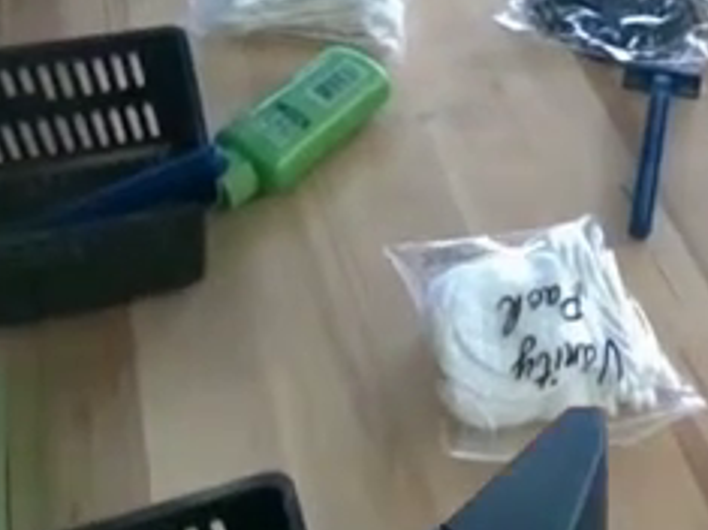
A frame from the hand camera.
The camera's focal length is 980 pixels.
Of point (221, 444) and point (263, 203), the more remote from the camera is point (263, 203).
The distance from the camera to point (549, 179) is 43.5 cm.
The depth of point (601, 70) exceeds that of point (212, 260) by 6.8 cm.
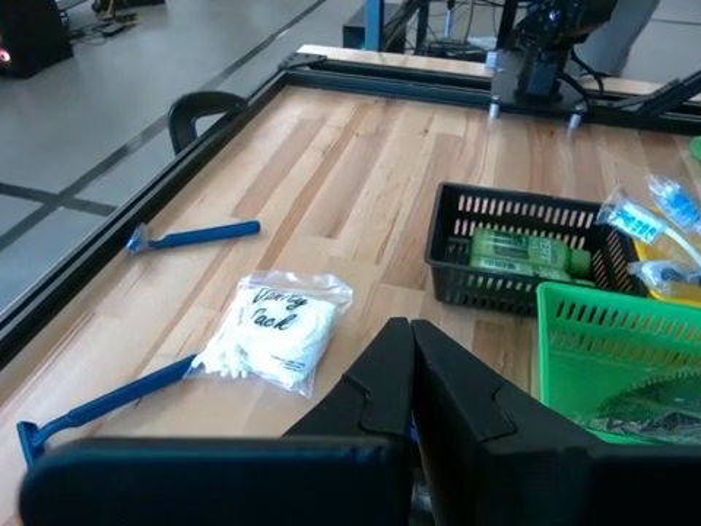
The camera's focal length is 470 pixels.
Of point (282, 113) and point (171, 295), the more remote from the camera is point (282, 113).
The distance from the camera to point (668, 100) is 59.3 cm.
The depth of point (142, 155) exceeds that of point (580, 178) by 175.7 cm.
